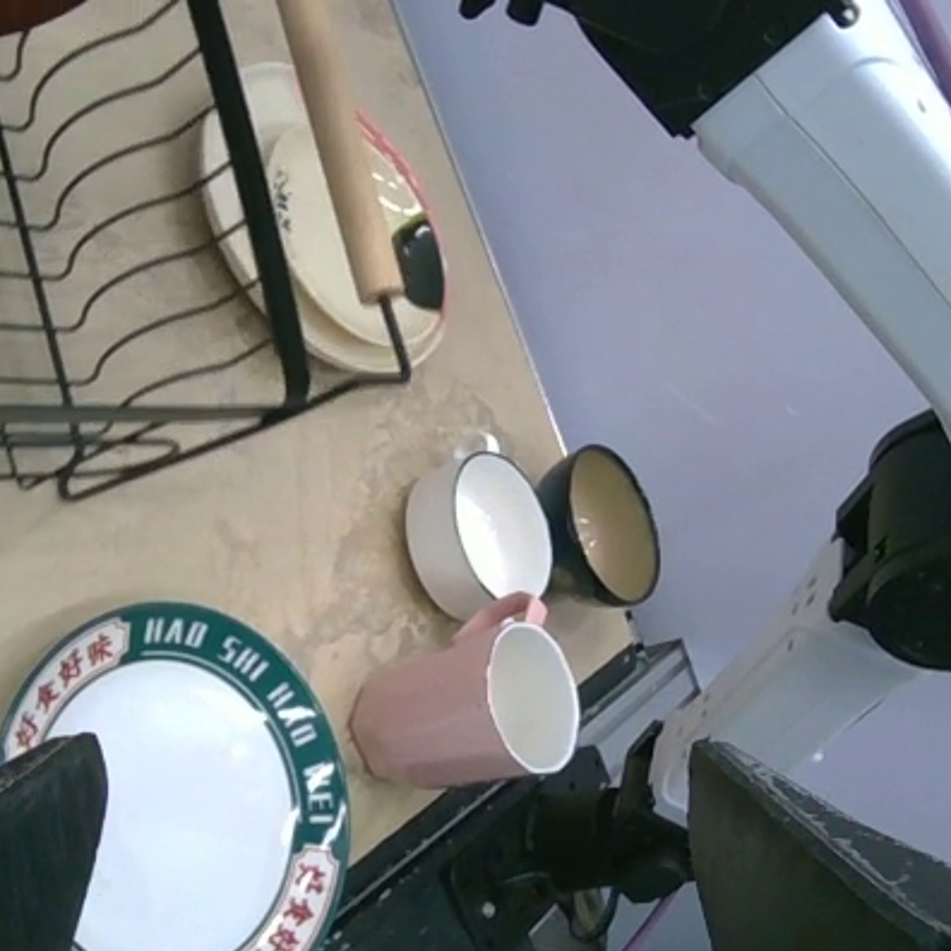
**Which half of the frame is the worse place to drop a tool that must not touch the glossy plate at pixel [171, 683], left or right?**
left

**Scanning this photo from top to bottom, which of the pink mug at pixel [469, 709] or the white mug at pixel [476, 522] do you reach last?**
the pink mug

